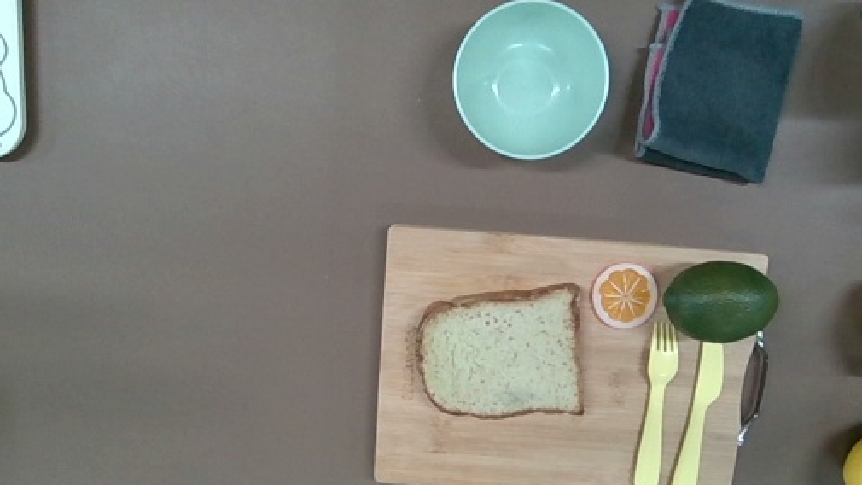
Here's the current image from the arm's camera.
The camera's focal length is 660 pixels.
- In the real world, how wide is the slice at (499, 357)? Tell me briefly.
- roughly 139 mm
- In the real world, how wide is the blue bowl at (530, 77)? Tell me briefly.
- It's about 120 mm across.
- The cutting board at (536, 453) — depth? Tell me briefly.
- Close to 602 mm.
